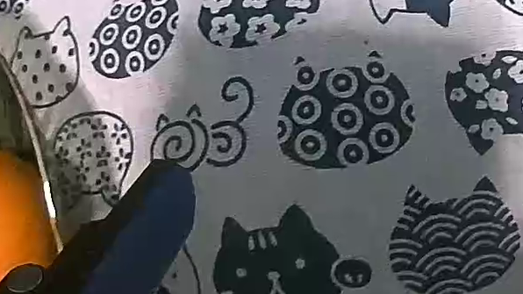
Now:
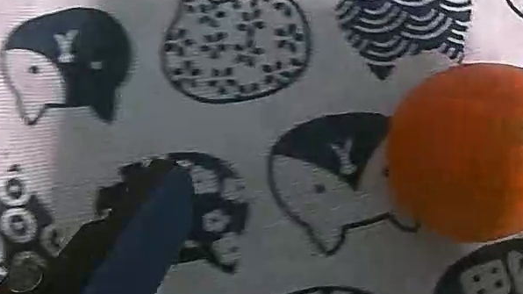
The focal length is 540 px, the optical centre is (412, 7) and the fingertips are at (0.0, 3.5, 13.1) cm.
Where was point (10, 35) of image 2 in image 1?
out of view
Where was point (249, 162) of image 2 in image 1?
out of view
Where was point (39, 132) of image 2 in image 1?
[389, 29]
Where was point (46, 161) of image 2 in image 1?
[397, 51]
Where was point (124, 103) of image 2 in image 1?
[457, 12]
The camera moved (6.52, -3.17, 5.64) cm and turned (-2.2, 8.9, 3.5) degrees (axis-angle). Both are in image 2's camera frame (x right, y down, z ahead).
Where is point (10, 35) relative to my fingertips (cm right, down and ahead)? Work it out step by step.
Match in image 1: out of view, so can't triangulate
Depth ≈ 12.2 cm
Right of the camera ≈ -11.5 cm
Down from the camera ≈ 0.8 cm
From the fingertips = (right, down, depth) − fingertips = (-11.5, 0.8, 12.2) − (0.0, 3.5, 13.1) = (-11.5, -2.7, -0.9) cm
Between the fingers? no
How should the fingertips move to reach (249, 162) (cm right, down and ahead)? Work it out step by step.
Match in image 1: out of view, so can't triangulate
Depth ≈ 13.3 cm
Right of the camera ≈ -4.3 cm
Down from the camera ≈ 4.1 cm
From the fingertips = (right, down, depth) − fingertips = (-4.3, 4.1, 13.3) − (0.0, 3.5, 13.1) = (-4.3, 0.6, 0.2) cm
Between the fingers? maybe
